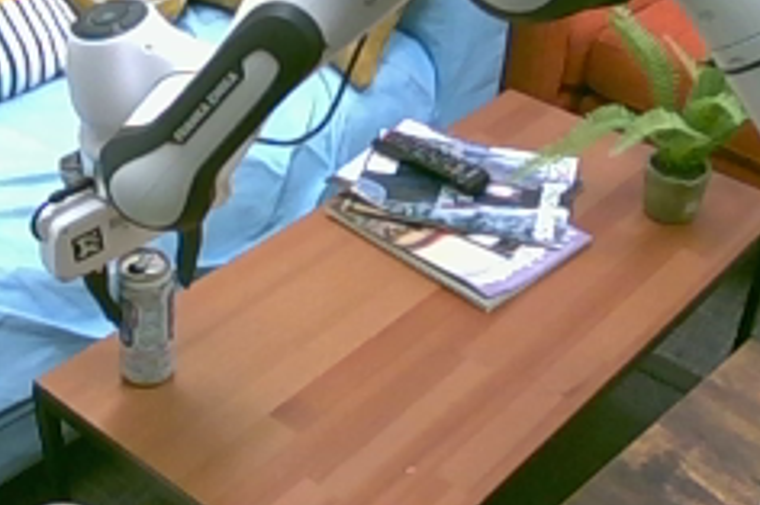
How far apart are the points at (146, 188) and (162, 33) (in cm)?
14.5
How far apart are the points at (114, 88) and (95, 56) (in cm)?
3.2
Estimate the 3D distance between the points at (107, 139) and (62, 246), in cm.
11.7
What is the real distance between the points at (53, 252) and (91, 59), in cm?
20.1
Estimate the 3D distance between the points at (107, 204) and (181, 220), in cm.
16.9
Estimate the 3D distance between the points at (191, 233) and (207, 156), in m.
0.301
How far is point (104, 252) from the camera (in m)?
1.211
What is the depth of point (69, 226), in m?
1.164
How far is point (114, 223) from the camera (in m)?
1.201
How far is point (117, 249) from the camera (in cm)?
121.9
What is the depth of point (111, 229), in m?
1.200
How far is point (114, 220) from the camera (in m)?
1.198
